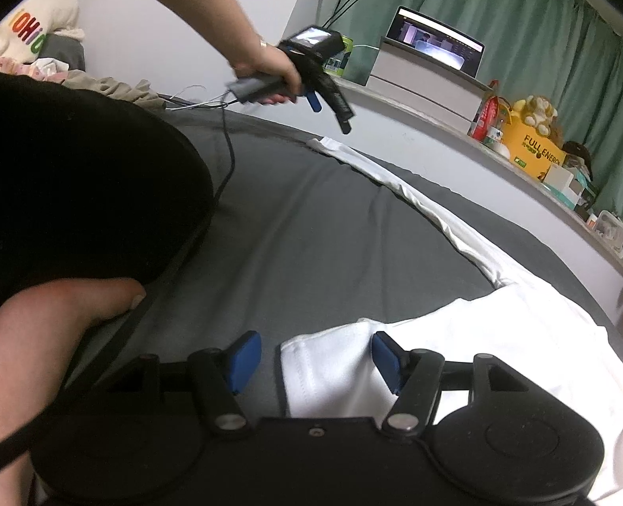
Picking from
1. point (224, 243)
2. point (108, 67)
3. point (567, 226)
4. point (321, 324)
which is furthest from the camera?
point (567, 226)

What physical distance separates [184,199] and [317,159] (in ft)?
1.109

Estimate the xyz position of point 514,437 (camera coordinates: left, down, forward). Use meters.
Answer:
(-0.045, 0.040, 0.044)

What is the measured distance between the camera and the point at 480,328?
0.233 meters

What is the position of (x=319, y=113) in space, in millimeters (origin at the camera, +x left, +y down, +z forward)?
(-19, -338, 656)

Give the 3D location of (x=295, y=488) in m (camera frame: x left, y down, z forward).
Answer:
(0.003, 0.042, 0.040)

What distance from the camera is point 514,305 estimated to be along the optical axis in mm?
290

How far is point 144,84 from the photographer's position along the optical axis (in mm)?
472

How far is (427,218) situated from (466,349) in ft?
0.894

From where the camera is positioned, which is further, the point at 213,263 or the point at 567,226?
the point at 567,226

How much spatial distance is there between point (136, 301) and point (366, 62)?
2.540 ft

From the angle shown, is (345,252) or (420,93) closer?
(345,252)

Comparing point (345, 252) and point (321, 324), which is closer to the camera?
point (321, 324)

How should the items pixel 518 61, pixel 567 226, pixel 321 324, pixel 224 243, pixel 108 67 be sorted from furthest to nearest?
pixel 518 61, pixel 567 226, pixel 108 67, pixel 224 243, pixel 321 324

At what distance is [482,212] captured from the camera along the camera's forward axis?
26.01 inches

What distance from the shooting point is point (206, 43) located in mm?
547

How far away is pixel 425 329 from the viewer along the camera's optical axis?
209 mm

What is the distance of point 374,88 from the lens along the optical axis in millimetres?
615

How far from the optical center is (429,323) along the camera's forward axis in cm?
21.7

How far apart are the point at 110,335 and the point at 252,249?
0.414ft

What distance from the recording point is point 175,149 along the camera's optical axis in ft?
0.516

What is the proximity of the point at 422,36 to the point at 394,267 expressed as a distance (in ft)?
2.718

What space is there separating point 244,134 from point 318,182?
18.5 centimetres
